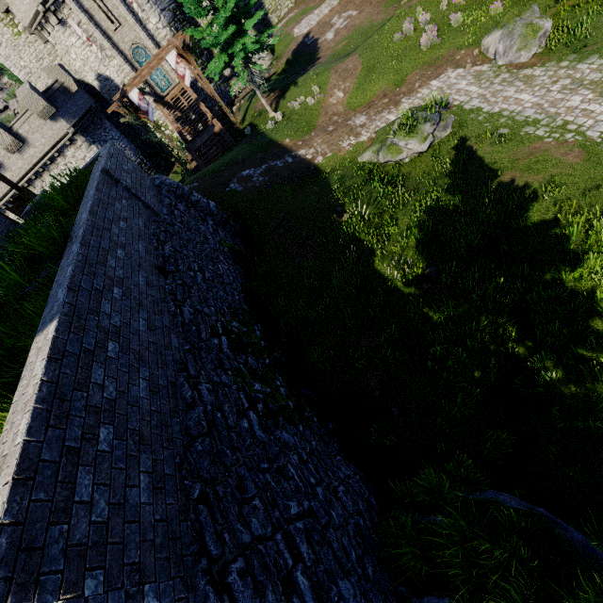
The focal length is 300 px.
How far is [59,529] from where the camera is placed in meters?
2.76

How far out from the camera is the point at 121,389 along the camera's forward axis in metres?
4.37

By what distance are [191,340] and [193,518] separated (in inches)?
142

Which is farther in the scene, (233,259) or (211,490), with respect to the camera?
(233,259)

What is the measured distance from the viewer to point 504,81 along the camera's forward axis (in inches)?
534

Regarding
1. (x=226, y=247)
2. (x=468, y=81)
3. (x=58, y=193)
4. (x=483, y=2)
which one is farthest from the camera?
(x=483, y=2)

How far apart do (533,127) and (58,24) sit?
35557mm

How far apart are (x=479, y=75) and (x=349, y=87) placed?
8292 mm

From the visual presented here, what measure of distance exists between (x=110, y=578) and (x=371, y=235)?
10.8 m

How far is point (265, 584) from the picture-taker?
396 centimetres

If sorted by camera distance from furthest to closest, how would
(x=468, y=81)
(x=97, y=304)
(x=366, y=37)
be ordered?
1. (x=366, y=37)
2. (x=468, y=81)
3. (x=97, y=304)

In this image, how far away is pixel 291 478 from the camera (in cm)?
582

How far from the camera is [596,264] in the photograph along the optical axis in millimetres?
7875

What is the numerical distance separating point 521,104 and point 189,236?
14.4 m

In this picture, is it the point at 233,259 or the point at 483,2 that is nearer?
the point at 233,259

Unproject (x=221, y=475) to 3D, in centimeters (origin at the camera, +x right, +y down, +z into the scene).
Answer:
(-125, 274, 475)

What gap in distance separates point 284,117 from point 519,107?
1585cm

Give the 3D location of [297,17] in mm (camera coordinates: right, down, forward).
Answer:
(-482, -32270, 34250)

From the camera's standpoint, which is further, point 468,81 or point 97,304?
point 468,81

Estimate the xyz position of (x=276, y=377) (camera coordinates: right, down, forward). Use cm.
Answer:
(-68, 207, 821)

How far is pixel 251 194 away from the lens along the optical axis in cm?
1709

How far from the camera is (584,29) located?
40.0 feet

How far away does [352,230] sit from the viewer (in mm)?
12047
